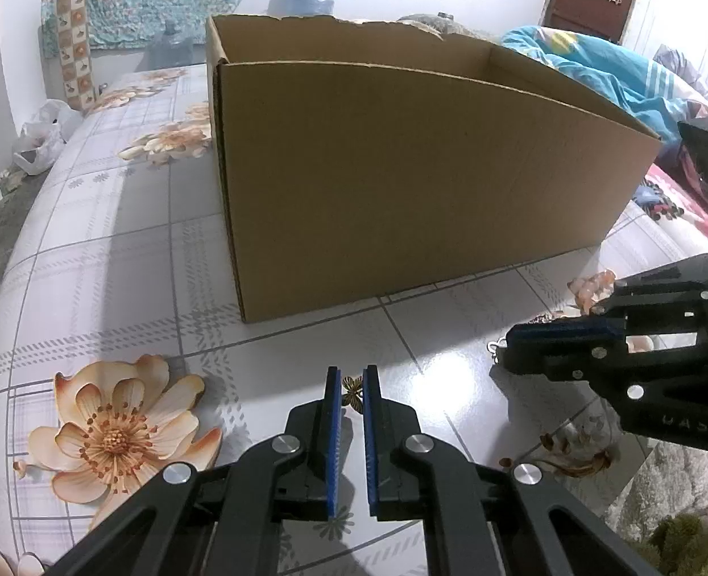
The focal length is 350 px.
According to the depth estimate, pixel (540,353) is 14.3 centimeters from the camera.
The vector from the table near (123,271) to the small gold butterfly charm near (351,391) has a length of 14.0 centimeters.
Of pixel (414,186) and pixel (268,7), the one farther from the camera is pixel (268,7).
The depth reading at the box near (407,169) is 12.1 centimeters.
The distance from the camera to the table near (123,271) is 16.4 centimeters.
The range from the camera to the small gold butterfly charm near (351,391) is 13.8 centimeters.
